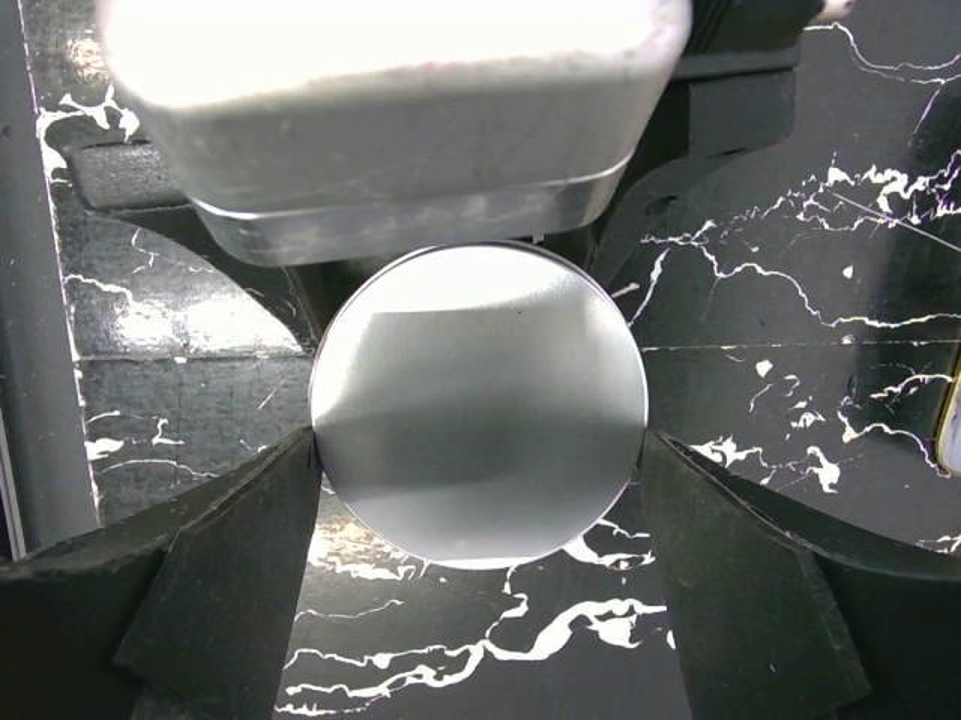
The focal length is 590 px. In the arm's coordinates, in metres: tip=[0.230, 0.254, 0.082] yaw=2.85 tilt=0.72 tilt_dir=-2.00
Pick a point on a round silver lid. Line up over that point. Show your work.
Round silver lid: pixel (478, 389)
Spot straight below the gripper: (479, 442)
Offset right in the image ≈ -0.001 m
Offset up in the image ≈ 0.015 m
Image right, in the arm's axes = (cos(yaw), sin(yaw)) = (cos(2.85), sin(2.85)) = (-0.958, 0.287)
Image up, in the arm's axes = (-sin(yaw), cos(yaw)) = (-0.287, -0.958)
Move = offset right · image right + offset up · image up = -0.001 · (-0.958, 0.287) + 0.015 · (-0.287, -0.958) = (-0.003, -0.015) m
Target = tip + move = (0.230, 0.254) + (-0.003, -0.015) = (0.227, 0.239) m
Distance to move = √((-0.003)² + (-0.015)²) = 0.015 m
Lined up to begin with (within 0.02 m)? 0.015 < 0.02, so yes
